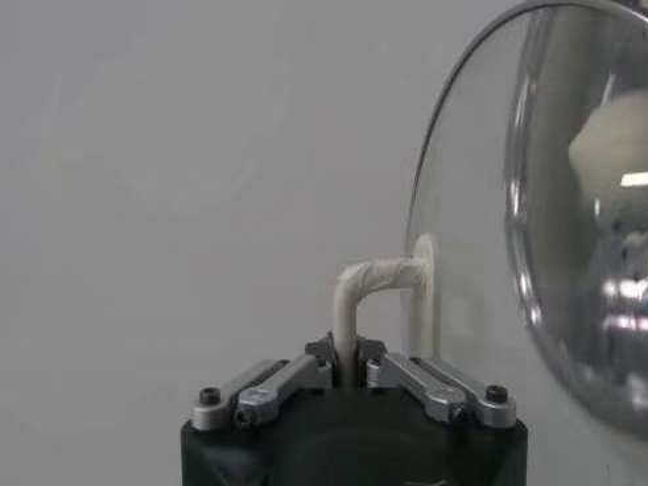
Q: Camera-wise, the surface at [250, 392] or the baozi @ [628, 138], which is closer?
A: the surface at [250, 392]
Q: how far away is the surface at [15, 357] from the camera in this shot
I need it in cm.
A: about 53.7 centimetres
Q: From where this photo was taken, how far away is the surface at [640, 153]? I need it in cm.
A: about 26.8 centimetres
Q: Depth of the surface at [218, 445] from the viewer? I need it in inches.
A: about 5.5 inches
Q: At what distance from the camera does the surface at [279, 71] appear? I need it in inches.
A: about 20.4 inches
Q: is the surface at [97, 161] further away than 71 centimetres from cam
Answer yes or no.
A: no
